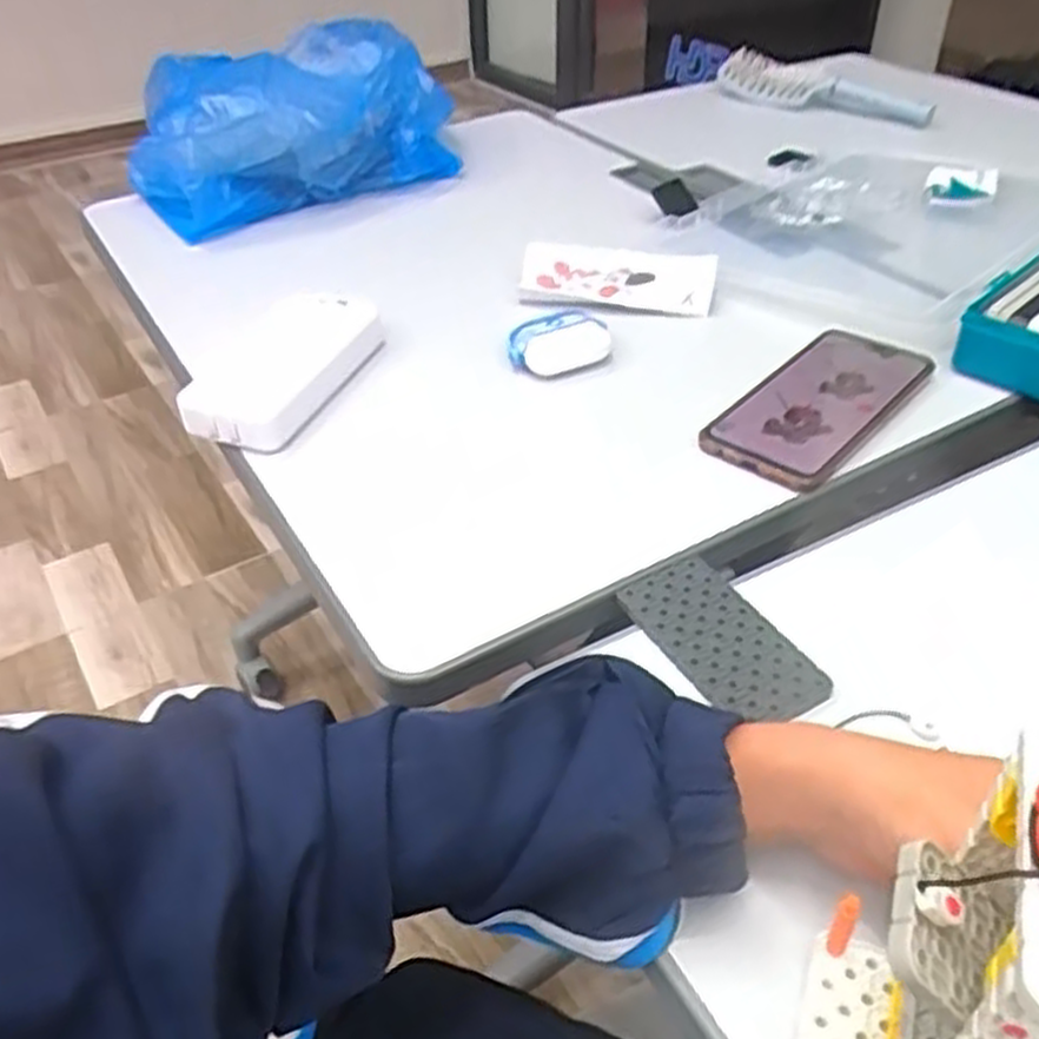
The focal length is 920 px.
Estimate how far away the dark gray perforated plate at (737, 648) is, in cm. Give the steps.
Edge pixels: (650, 572), (798, 717)
Physical size across the view ≈ 9.6 cm
Size in pixels = sqrt((798 - 650)^2 + (717 - 572)^2) = 207 px
Distance = focal length * physical size / size in pixels = 920 * 9.6 / 207 = 42.7 cm
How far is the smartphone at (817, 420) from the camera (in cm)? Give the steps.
Edge pixels: (700, 446), (934, 365)
Physical size across the view ≈ 14.9 cm
Size in pixels = sqrt((934 - 700)^2 + (446 - 365)^2) = 248 px
Distance = focal length * physical size / size in pixels = 920 * 14.9 / 248 = 55.3 cm
